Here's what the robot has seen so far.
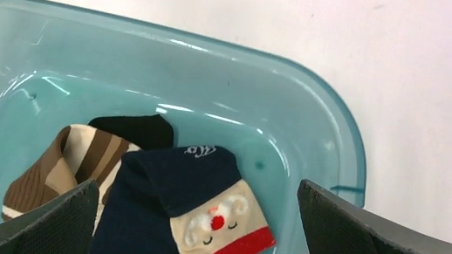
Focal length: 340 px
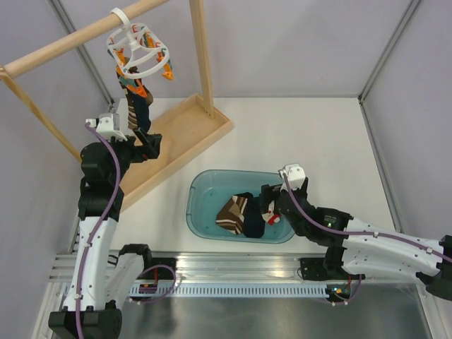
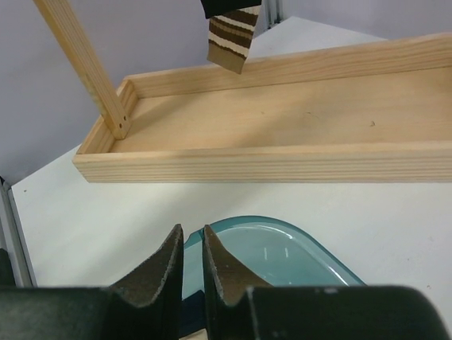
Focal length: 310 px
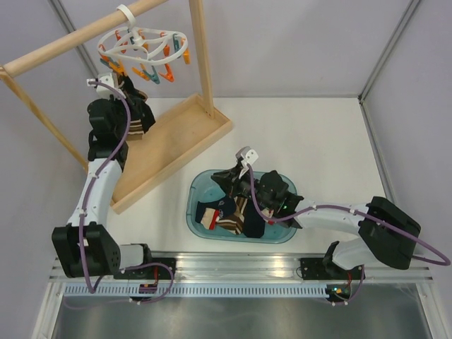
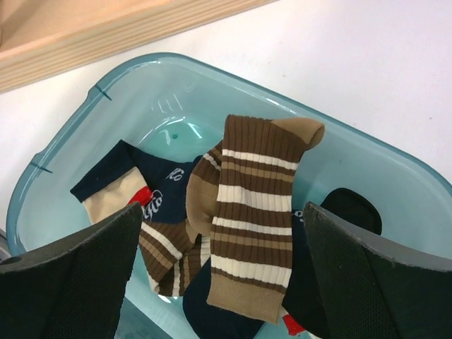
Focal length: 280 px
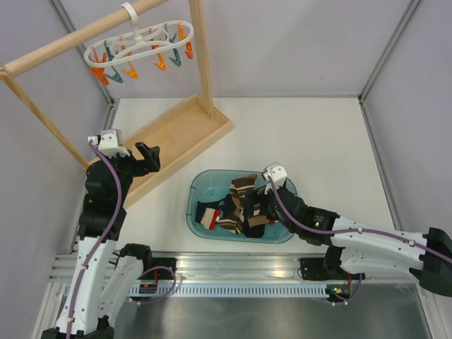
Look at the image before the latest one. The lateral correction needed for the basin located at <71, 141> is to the left.
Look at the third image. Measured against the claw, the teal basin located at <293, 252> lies right.
